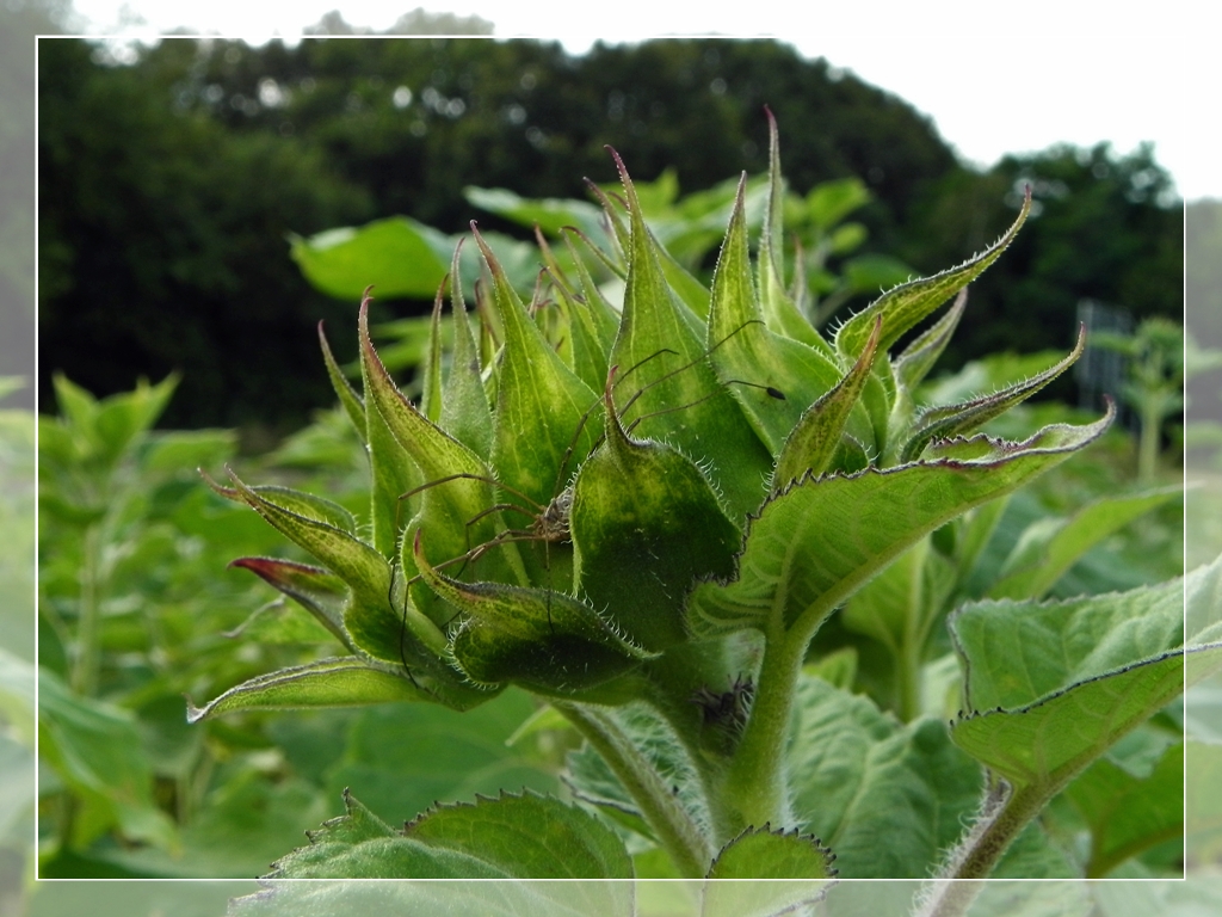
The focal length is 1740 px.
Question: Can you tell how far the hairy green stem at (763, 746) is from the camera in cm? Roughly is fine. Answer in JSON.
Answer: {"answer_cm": 24}

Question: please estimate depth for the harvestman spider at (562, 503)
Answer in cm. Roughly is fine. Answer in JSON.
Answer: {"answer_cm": 22}

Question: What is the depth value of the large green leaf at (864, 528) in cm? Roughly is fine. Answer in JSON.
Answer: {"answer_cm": 21}

